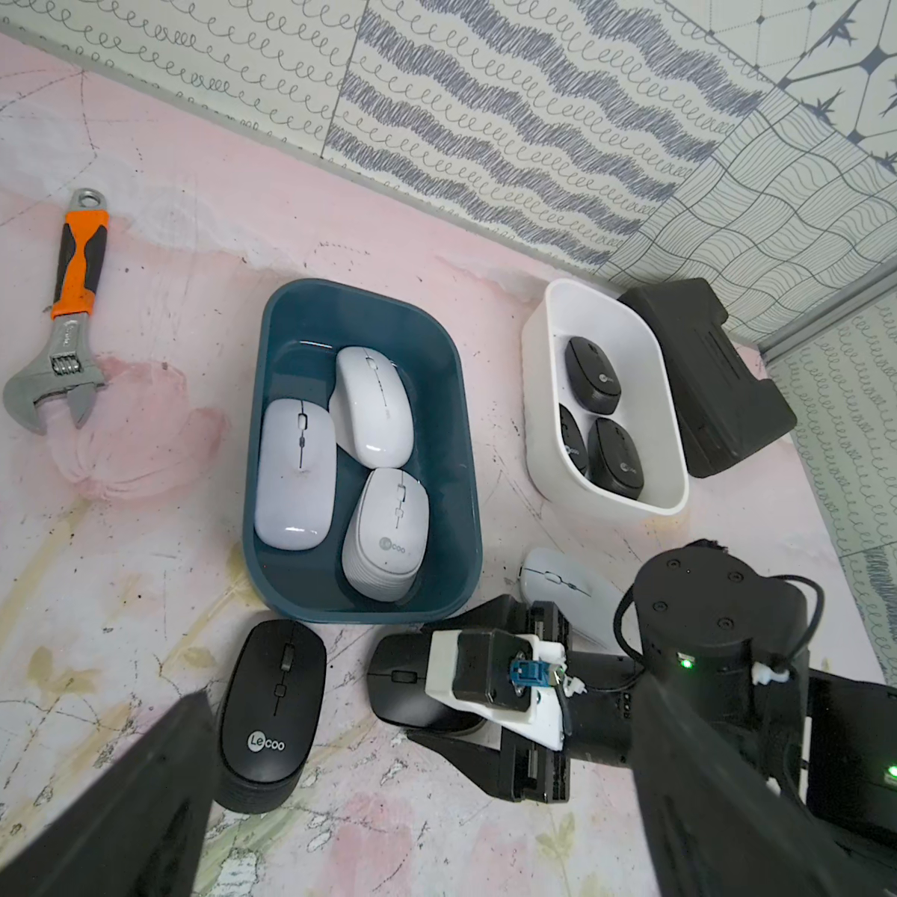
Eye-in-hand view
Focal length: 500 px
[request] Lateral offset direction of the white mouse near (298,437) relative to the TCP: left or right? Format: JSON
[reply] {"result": "left"}
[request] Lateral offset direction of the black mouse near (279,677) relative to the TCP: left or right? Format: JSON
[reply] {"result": "left"}
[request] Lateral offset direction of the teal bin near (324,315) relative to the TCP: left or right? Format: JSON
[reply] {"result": "left"}
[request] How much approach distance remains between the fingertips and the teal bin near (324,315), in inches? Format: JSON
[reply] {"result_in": 14.1}
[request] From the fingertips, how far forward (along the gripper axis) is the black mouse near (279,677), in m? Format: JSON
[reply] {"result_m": 0.147}
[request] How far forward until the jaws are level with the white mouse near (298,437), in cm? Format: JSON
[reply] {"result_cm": 27.4}
